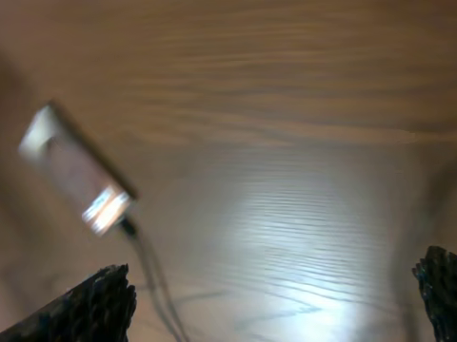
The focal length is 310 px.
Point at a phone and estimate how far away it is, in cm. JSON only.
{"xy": [56, 148], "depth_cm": 37.5}
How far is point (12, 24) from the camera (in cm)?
36.3
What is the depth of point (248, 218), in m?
0.335
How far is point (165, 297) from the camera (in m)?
0.395
